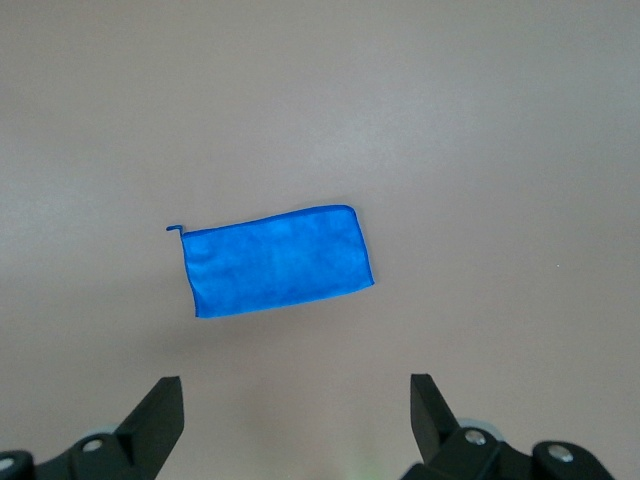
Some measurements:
Does this frame include the towel? Yes or no?
Answer: yes
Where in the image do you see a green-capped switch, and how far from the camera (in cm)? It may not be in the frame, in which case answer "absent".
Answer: absent
